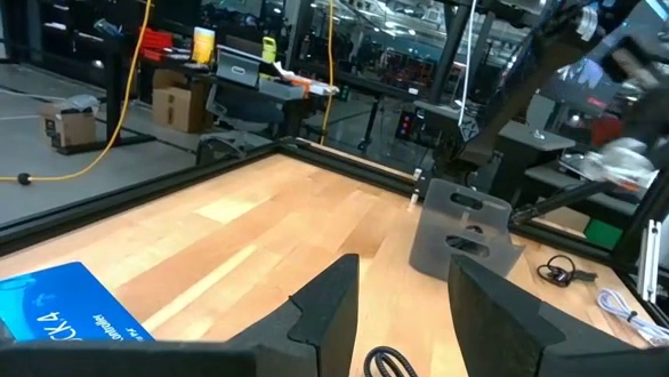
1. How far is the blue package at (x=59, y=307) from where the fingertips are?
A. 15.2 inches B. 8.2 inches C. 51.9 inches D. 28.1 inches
B.
